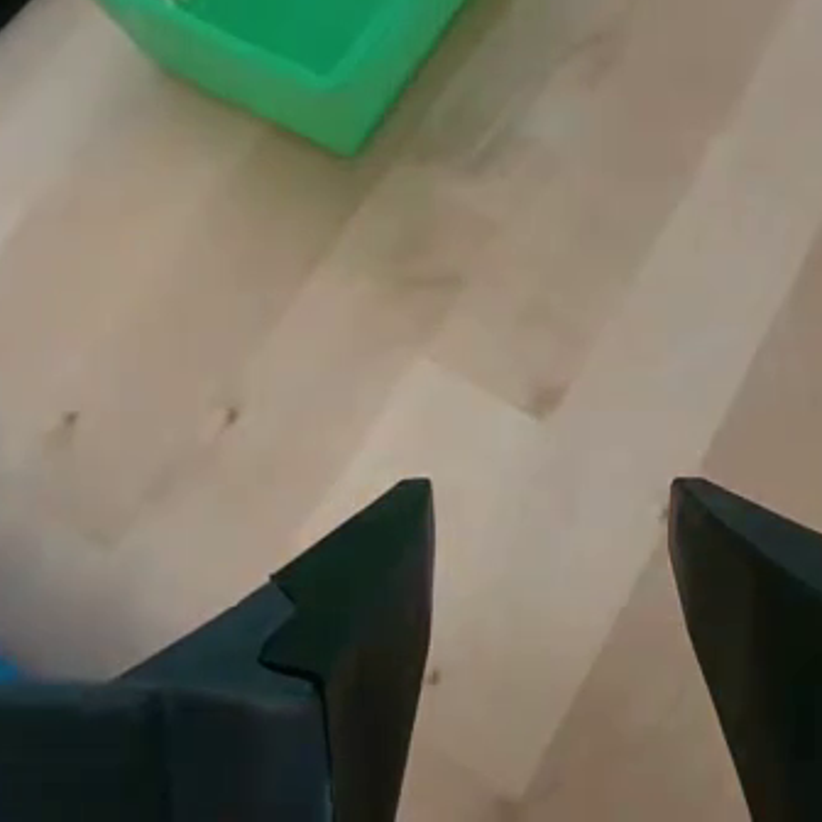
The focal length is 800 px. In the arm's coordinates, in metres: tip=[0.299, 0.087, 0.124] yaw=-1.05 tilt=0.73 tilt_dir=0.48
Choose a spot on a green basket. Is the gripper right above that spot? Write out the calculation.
Green basket: at (294, 25)
Where the gripper would land: (499, 621)
Offset right in the picture ≈ -0.076 m
Offset up in the picture ≈ 0.214 m
Picture right, in the arm's axes = (cos(yaw), sin(yaw)) = (cos(-1.05), sin(-1.05)) = (0.498, -0.867)
Picture up, in the arm's axes = (-sin(yaw), cos(yaw)) = (0.867, 0.498)
Move = offset right * picture right + offset up * picture up = -0.076 * (0.498, -0.867) + 0.214 * (0.867, 0.498) = (0.148, 0.172) m
New position = tip + move = (0.299, 0.087) + (0.148, 0.172) = (0.447, 0.259) m
Length of the move = sqrt(0.148^2 + 0.172^2) = 0.227 m
Lined up (within 0.02 m)? 0.227 >= 0.02, so no
